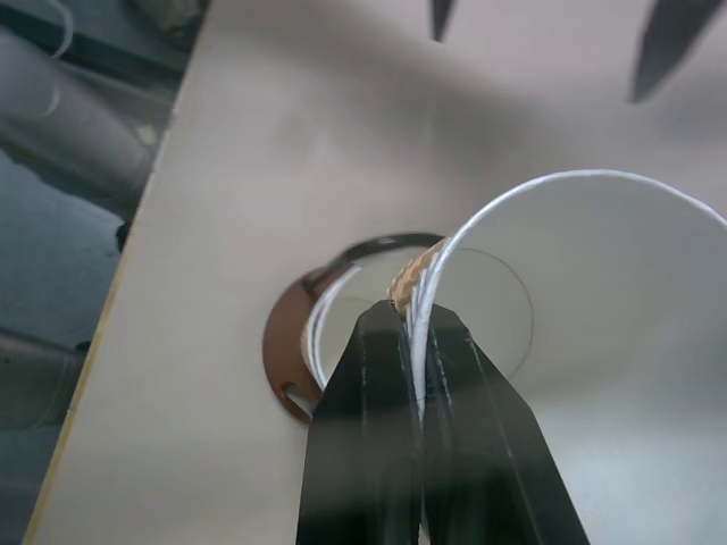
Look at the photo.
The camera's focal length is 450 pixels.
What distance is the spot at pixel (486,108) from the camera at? around 34.3cm
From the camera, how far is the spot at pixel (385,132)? around 31.8cm
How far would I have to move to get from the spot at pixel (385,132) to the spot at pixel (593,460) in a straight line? around 25.3cm
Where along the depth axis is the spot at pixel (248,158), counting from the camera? around 28.9cm
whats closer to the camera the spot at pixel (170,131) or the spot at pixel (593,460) the spot at pixel (593,460)
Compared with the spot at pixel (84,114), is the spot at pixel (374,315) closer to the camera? yep
